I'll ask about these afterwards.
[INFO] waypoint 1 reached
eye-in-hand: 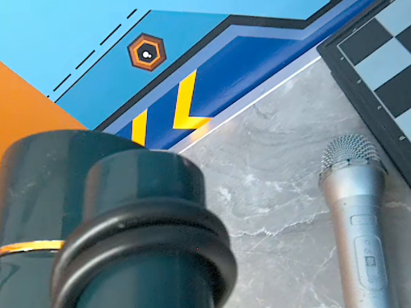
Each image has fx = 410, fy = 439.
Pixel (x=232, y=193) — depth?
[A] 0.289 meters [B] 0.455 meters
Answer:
[B] 0.455 meters
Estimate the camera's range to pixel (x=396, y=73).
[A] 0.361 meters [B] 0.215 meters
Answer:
[A] 0.361 meters
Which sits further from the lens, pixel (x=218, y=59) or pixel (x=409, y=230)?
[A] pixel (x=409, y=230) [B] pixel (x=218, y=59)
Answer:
[B] pixel (x=218, y=59)
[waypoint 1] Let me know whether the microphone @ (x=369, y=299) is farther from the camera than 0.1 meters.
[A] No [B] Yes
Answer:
[B] Yes
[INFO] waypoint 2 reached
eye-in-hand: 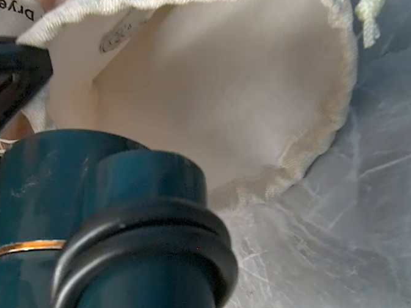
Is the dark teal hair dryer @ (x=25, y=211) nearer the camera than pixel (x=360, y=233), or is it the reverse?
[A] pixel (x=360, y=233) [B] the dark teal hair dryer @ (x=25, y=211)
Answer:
[B] the dark teal hair dryer @ (x=25, y=211)
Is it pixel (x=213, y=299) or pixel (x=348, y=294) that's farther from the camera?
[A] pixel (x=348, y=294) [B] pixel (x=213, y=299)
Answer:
[A] pixel (x=348, y=294)
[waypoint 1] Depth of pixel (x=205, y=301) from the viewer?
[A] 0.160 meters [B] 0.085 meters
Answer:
[B] 0.085 meters
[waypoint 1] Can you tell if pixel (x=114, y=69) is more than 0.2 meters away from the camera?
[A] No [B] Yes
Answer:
[B] Yes
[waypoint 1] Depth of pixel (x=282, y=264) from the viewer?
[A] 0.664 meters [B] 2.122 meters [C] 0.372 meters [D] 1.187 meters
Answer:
[C] 0.372 meters
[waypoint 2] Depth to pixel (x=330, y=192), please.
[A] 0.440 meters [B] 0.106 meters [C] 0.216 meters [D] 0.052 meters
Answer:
[C] 0.216 meters
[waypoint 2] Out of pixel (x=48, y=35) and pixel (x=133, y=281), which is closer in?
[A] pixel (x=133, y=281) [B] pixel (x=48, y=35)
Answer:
[A] pixel (x=133, y=281)
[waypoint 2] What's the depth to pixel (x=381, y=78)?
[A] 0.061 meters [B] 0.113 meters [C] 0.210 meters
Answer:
[C] 0.210 meters
